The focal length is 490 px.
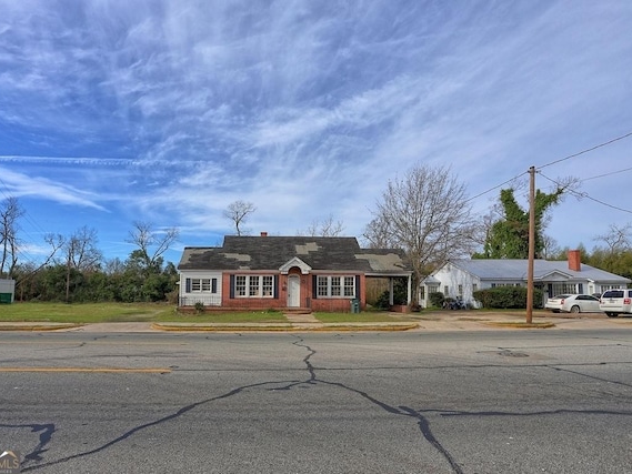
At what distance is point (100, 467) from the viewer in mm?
4294

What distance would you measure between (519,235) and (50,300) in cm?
5226

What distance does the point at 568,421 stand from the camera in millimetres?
5947

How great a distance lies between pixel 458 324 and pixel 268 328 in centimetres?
936

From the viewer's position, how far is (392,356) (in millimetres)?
11236

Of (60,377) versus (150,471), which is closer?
(150,471)

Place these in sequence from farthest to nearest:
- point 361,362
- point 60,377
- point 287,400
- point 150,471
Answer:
point 361,362, point 60,377, point 287,400, point 150,471

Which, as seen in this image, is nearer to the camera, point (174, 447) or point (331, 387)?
point (174, 447)

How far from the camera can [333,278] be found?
32345 millimetres

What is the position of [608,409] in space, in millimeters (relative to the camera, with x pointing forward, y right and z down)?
(6559, 3892, 2298)

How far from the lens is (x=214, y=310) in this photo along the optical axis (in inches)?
1199

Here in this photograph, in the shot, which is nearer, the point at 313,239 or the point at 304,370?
the point at 304,370

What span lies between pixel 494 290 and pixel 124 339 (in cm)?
3264

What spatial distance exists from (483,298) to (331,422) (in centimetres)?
3782

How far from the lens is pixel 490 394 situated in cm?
726

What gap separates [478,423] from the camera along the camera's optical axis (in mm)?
5777

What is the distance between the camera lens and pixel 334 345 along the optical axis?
13607 mm

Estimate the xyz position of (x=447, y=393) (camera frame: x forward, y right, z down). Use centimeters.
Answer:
(732, 196, 235)

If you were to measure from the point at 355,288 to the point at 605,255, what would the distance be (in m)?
39.6

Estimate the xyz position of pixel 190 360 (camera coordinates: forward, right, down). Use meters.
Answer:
(10.39, -2.70, 2.66)

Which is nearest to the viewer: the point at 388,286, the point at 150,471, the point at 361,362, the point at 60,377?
the point at 150,471

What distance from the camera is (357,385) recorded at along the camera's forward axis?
7844mm

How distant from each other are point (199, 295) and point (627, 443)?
2870cm
